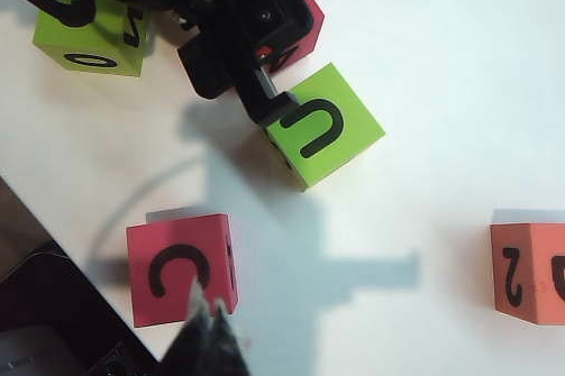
Loading items starting from the right side of the image, is the orange block at (550, 267) loaded before or after the lime green cube at (331, 127)?
(a) before
(b) after
a
Panning which way, left or right, would be a mistake if you want the orange block at (550, 267) centred in the shot?
(a) left
(b) right
a
